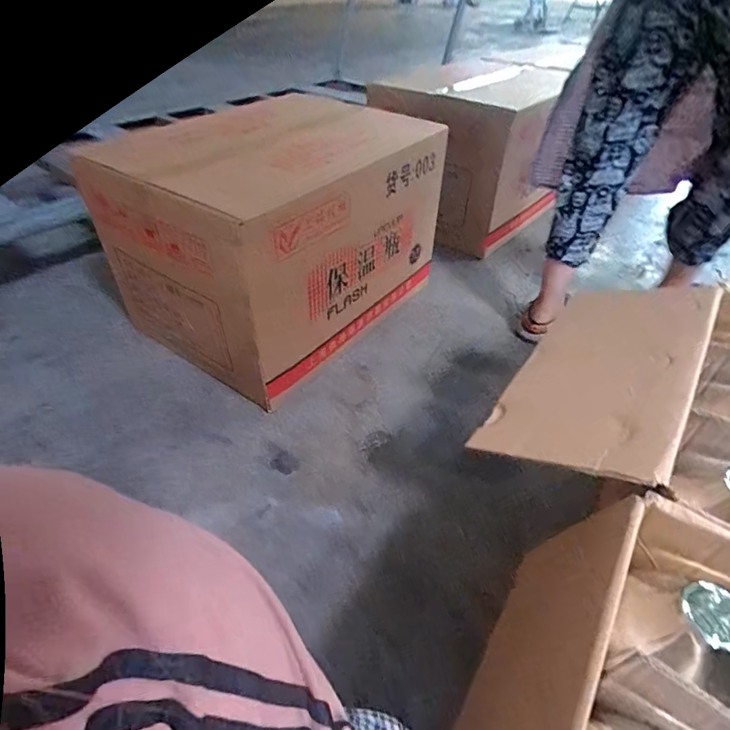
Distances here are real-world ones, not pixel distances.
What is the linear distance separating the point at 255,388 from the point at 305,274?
27.5 centimetres

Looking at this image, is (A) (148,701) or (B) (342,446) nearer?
(A) (148,701)

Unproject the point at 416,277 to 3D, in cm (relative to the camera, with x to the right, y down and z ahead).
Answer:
(13.9, -23.5, 124.6)

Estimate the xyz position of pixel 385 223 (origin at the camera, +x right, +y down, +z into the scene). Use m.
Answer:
(0.046, -0.315, 1.029)

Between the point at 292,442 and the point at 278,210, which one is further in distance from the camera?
the point at 292,442

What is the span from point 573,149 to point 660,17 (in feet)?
0.802

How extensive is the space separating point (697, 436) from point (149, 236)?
0.907 metres

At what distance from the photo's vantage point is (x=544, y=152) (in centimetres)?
109.1

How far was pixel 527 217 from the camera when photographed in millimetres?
1540

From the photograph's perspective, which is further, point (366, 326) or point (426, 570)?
point (366, 326)

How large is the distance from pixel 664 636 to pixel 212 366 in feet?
2.938

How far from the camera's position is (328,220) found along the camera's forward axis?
83.6 centimetres

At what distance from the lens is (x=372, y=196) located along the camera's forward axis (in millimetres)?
950

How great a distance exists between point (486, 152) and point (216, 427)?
1004 millimetres

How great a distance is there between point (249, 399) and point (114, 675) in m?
0.867

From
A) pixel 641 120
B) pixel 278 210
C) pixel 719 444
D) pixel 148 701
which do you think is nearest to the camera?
pixel 148 701

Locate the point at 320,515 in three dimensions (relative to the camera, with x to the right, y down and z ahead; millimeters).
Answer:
(-77, 260, 797)

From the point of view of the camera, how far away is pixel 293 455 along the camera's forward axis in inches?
34.95

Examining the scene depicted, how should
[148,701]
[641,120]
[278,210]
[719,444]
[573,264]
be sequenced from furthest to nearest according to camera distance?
[573,264], [641,120], [278,210], [719,444], [148,701]

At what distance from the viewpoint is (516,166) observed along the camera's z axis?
133.4cm

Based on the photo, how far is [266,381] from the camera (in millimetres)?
929

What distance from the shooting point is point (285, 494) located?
0.823 m

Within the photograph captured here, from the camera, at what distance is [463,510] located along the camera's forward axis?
0.792 meters
